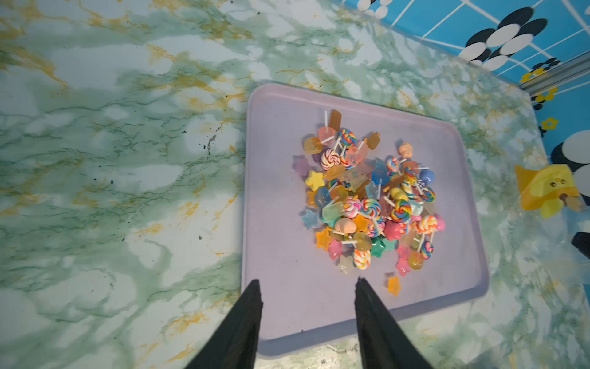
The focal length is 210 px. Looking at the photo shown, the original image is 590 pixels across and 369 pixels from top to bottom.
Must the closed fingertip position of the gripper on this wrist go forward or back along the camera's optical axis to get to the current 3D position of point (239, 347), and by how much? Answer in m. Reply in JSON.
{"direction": "back", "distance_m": 0.017}

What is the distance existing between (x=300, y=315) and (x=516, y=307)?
0.41 metres

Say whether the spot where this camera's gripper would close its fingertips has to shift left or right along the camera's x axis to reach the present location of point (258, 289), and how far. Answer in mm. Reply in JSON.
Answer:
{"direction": "left", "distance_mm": 22}

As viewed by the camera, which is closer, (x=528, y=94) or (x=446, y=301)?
(x=446, y=301)

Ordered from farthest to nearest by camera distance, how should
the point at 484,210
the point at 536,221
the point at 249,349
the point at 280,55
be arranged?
the point at 536,221 → the point at 484,210 → the point at 280,55 → the point at 249,349

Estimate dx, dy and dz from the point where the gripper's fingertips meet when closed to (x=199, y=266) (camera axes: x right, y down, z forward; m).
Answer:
(-0.102, 0.033, 0.103)

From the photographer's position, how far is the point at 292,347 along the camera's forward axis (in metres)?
0.21

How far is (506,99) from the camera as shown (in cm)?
51.8

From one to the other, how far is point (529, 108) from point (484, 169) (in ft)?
1.09

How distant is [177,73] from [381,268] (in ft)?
1.09

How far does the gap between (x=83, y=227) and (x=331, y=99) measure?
0.948ft

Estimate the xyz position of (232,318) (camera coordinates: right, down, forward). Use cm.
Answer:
(-2.6, 4.8, 7.4)

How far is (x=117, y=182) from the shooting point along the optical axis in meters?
0.19

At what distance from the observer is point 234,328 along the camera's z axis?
0.239 ft

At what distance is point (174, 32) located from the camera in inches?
9.34

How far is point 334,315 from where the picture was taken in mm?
235

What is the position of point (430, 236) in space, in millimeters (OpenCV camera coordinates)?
(187, 88, 308)

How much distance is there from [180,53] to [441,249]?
1.424ft

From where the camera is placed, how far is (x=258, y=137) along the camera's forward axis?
0.809ft

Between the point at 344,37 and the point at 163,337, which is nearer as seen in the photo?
the point at 163,337

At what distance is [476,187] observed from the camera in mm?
392

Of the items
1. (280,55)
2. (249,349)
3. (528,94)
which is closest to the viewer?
(249,349)

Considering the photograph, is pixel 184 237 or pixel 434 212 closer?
pixel 184 237

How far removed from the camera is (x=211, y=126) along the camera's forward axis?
231 millimetres

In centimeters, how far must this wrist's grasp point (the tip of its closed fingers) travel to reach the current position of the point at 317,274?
15.5

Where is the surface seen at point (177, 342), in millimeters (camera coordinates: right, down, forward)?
(-112, 138, 181)

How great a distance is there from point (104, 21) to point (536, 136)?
2.896 feet
